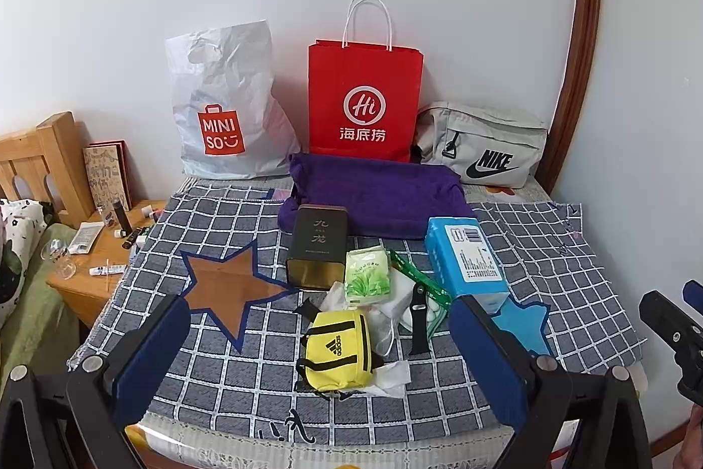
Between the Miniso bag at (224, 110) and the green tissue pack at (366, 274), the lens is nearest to the green tissue pack.
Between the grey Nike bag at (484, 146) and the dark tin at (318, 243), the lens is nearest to the dark tin.
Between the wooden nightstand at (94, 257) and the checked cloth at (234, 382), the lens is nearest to the checked cloth.
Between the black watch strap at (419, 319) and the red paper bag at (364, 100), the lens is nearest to the black watch strap.
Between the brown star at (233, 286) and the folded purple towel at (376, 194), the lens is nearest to the brown star.
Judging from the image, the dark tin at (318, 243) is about 12.8 centimeters long.
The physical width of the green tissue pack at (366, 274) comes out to 5.6 centimeters.
